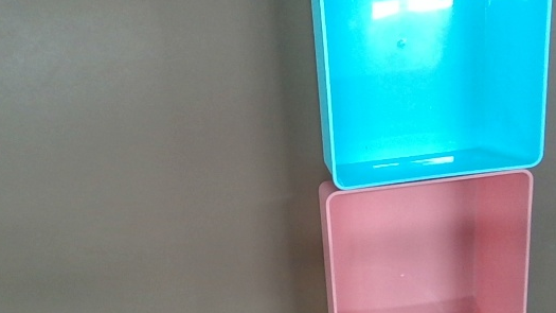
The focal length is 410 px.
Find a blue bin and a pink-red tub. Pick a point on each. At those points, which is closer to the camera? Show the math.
Blue bin: pixel (433, 28), depth ≈ 52.5 cm
Pink-red tub: pixel (426, 258), depth ≈ 59.8 cm
Comparison: 52.5 < 59.8
Answer: blue bin
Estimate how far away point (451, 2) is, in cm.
51.8
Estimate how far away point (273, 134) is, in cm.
55.0
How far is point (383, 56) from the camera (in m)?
0.53
